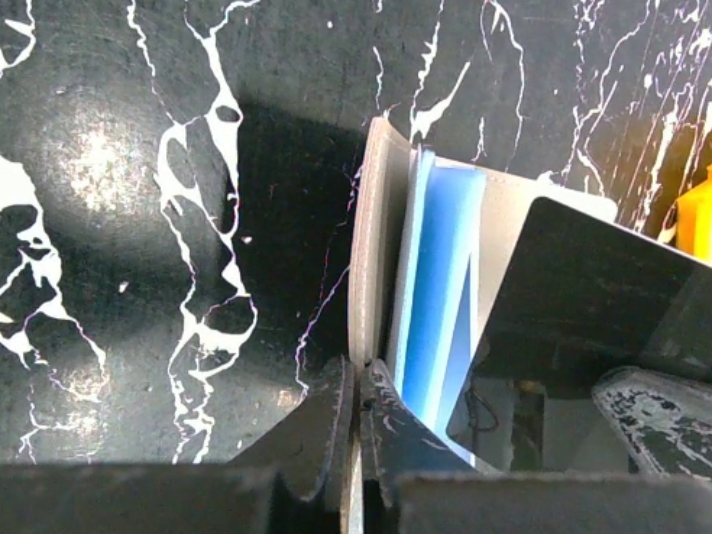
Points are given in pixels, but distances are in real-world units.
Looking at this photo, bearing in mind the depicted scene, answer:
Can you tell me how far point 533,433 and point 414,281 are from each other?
0.05 meters

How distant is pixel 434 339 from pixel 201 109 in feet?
0.30

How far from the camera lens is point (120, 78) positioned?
0.478 feet

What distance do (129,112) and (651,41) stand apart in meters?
0.25

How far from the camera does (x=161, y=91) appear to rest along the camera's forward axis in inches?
5.99

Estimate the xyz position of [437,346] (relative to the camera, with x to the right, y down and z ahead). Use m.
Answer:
(0.022, 0.022, 0.152)

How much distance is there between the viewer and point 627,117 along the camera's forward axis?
0.28 m

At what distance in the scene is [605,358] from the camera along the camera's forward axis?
0.418 ft

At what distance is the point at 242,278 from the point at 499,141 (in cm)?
12.3

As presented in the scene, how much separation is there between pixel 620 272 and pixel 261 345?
0.377 ft

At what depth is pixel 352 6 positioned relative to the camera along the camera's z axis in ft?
0.59

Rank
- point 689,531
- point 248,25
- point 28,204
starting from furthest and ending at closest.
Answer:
point 248,25, point 28,204, point 689,531

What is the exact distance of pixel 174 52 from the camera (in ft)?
0.50

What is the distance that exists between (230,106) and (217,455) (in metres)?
0.11

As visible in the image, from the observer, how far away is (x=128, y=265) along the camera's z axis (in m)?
0.16

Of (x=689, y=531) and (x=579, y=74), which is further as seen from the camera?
(x=579, y=74)

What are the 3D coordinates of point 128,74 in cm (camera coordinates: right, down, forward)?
(-5.8, -4.9, 14.6)

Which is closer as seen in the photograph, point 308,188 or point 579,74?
point 308,188

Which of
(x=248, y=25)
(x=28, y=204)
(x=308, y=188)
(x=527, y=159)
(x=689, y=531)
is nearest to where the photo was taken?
(x=689, y=531)

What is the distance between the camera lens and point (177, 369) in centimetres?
17.4

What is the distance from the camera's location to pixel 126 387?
0.542 feet

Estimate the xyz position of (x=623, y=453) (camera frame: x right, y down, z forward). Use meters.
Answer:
(0.064, 0.045, 0.131)
